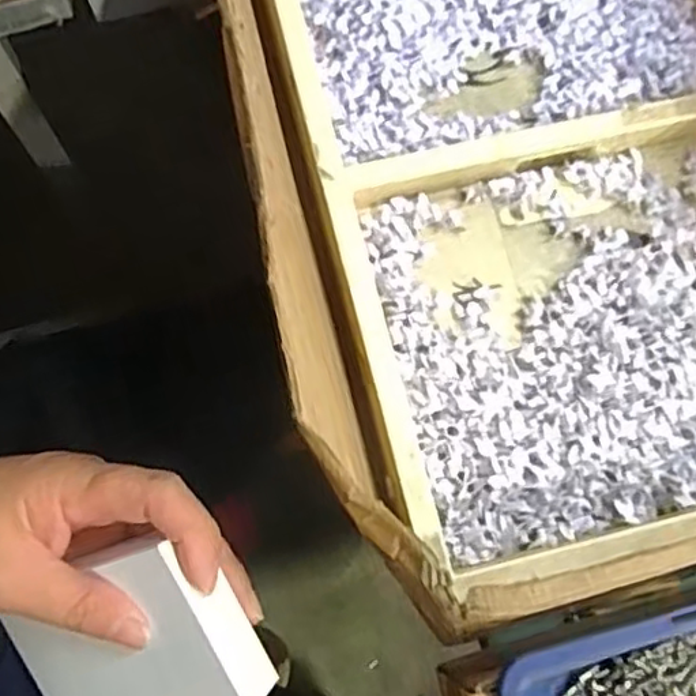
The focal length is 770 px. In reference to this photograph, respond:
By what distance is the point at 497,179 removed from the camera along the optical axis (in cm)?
31.7

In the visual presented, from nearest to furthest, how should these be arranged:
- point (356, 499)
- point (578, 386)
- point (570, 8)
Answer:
point (356, 499) → point (578, 386) → point (570, 8)

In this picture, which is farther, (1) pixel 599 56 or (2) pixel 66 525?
(1) pixel 599 56

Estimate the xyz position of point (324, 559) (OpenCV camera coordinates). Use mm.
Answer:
(-30, 276, 1006)

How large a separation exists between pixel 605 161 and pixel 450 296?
0.088 metres

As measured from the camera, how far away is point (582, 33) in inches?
13.12

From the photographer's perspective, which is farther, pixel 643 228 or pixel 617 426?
pixel 643 228

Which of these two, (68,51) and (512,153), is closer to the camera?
(512,153)

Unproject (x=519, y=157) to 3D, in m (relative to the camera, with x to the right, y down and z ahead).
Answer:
(0.068, -0.076, 0.311)

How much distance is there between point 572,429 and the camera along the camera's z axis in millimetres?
294

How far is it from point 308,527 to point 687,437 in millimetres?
762

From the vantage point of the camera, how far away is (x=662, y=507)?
0.950 feet

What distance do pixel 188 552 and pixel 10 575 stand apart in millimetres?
62

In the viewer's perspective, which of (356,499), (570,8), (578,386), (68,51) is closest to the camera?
(356,499)

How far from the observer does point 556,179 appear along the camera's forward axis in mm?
324

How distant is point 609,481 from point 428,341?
8.4 centimetres

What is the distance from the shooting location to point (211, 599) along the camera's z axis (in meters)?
0.278

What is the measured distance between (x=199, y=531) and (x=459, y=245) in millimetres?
152

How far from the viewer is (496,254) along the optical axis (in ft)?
1.043

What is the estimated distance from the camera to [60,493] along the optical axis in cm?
27.2

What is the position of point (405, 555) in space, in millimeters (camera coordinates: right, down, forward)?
(20, 71, 264)

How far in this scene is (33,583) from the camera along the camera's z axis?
0.268 m

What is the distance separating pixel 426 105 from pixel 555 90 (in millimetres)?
55
